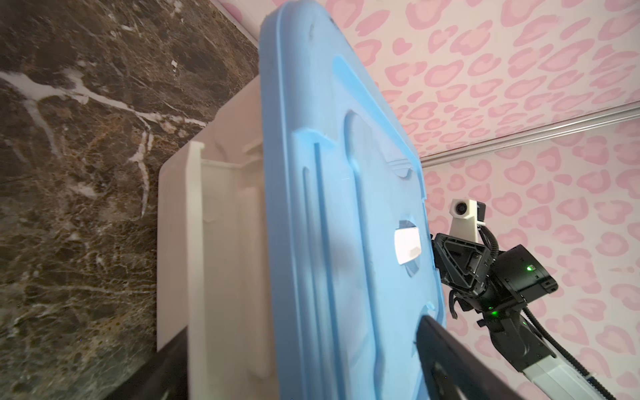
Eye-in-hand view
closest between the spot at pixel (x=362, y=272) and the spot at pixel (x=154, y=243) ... the spot at pixel (x=362, y=272)
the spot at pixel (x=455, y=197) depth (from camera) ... 79.5 cm
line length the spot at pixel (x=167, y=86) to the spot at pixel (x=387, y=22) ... 34.7 cm
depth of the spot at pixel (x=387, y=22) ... 36.7 cm
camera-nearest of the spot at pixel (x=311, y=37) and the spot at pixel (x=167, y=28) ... the spot at pixel (x=311, y=37)
